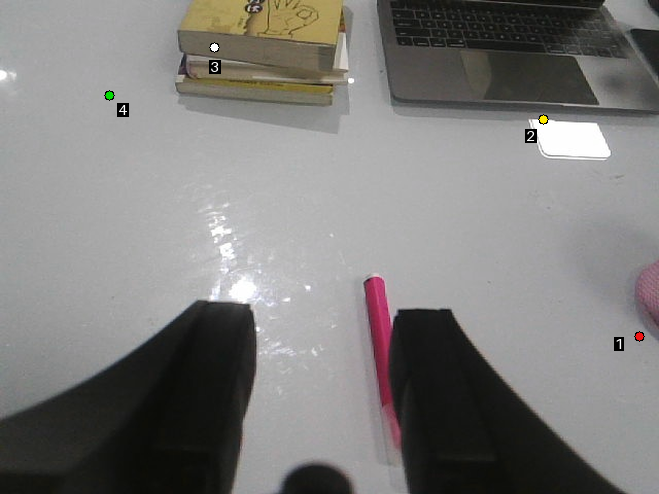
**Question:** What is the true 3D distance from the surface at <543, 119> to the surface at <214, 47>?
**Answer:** 337 millimetres

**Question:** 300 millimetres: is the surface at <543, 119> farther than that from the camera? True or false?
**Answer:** true

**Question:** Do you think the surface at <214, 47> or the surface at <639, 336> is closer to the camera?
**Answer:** the surface at <639, 336>

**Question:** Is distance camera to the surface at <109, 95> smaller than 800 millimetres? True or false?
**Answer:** true

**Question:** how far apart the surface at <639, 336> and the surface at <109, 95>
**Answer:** 502 millimetres

